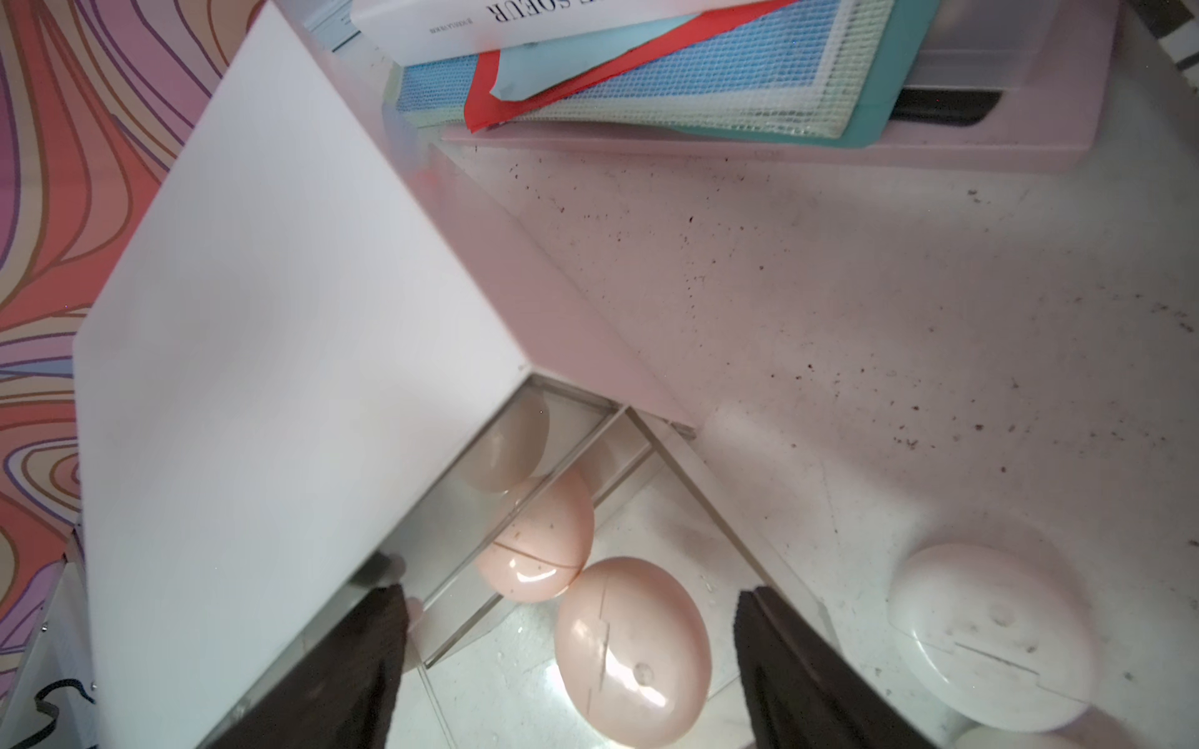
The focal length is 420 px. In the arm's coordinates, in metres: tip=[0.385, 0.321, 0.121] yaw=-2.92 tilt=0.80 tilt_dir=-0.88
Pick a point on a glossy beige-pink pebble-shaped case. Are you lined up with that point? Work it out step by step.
Glossy beige-pink pebble-shaped case: pixel (633, 648)
Where the gripper would land, going straight down: (634, 579)
Gap right in the picture ≈ 0.001 m
Gap up in the picture ≈ -0.016 m
Picture right, in the arm's axes = (cos(yaw), sin(yaw)) = (cos(-2.92), sin(-2.92)) = (-0.976, -0.220)
Picture up, in the arm's axes = (-sin(yaw), cos(yaw)) = (0.220, -0.976)
Move = gap right × picture right + gap up × picture up = 0.001 × (-0.976, -0.220) + (-0.016) × (0.220, -0.976) = (-0.004, 0.015) m
Target = tip + move = (0.385, 0.321) + (-0.004, 0.015) = (0.381, 0.336) m
Length of the move = √((-0.004)² + 0.015²) = 0.016 m
Lined up (within 0.02 m)? 0.016 < 0.02, so yes
